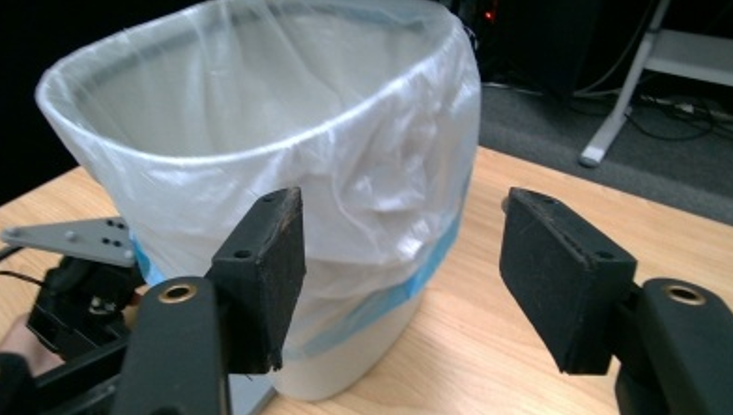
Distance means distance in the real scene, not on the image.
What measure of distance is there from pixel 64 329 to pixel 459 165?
27.7 cm

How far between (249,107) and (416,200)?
0.19 metres

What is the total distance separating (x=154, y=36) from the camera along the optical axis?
10.20 inches

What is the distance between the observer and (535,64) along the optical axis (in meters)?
1.67

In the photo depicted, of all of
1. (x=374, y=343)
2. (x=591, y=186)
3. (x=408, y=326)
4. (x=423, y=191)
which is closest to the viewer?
(x=423, y=191)

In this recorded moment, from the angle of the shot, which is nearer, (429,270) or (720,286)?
(429,270)

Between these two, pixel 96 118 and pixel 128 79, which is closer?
pixel 96 118

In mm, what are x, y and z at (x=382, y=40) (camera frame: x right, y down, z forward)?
(11, -114, 274)

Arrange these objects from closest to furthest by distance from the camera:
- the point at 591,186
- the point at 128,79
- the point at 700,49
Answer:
the point at 128,79, the point at 591,186, the point at 700,49

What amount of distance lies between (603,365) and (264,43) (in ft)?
1.01

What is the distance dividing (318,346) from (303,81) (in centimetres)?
20.8

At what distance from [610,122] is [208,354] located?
1.84 meters

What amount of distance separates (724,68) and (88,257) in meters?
1.85

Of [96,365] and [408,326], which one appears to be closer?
[96,365]

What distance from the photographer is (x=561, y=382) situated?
313 mm

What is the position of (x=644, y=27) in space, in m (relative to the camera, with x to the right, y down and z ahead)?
(1.044, -0.679, 1.499)

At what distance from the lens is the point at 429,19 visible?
0.24 meters

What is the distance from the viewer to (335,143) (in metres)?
0.15

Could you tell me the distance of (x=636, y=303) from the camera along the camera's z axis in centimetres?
7.1

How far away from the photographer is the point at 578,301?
0.07m

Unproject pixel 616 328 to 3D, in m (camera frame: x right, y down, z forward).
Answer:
(0.045, 0.022, 0.072)

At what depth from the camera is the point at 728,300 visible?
353mm

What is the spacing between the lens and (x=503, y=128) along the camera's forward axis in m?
1.68
